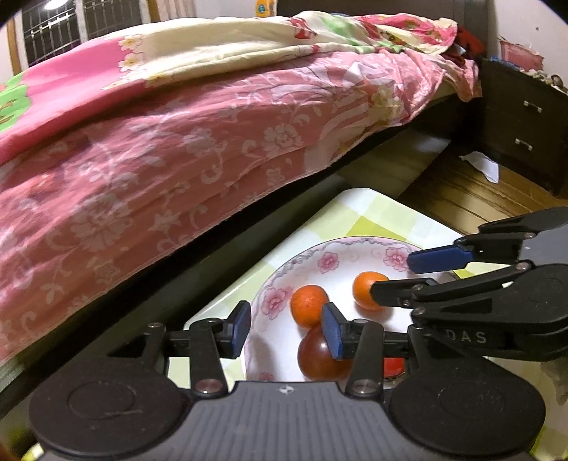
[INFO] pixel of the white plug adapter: not found
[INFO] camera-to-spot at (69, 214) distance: 127 mm
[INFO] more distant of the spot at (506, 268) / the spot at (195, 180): the spot at (195, 180)
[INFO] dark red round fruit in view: yes
